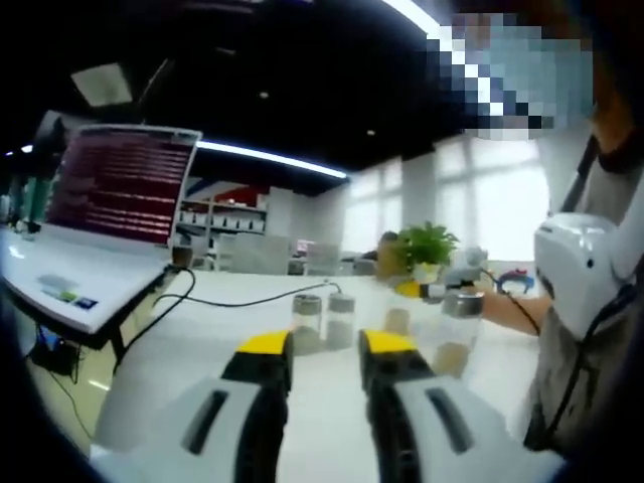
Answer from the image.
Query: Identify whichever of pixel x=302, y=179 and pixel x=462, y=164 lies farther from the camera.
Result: pixel x=302, y=179
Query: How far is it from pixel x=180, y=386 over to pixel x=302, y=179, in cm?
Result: 559
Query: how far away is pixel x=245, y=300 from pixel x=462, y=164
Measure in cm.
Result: 306
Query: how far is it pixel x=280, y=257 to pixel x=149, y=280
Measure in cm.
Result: 153
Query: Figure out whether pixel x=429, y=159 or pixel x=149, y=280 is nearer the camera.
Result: pixel x=149, y=280
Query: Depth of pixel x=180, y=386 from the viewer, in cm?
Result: 14
